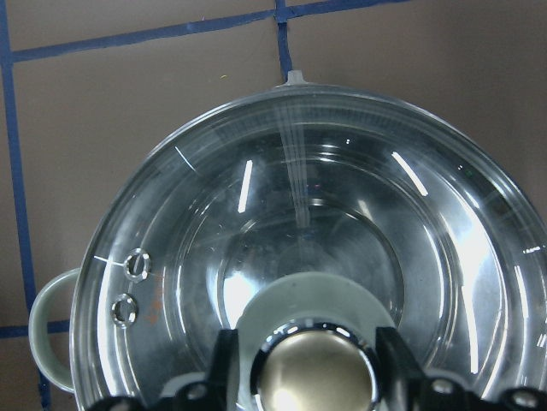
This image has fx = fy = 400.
**Along the viewing direction, how far away is pixel [159, 111]? (in cm) Format: JSON**
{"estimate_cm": 33.7}

**how far away is pixel [252, 327] from the camera in this shot
(in cm) Format: JSON**
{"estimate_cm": 15.9}

**What's the distance between pixel [208, 68] and pixel [505, 181]? (in cm) Format: JSON**
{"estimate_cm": 24.6}

**How far is pixel [351, 341] from me, looking through this camera? (in cm) Format: JSON**
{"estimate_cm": 14.0}

**Please give distance of pixel [197, 157] from pixel [252, 327]. (in cm) Format: JSON**
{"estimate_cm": 10.0}

**Does pixel [169, 104] appear deeper in the image than pixel [505, 181]? Format: JSON**
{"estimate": true}

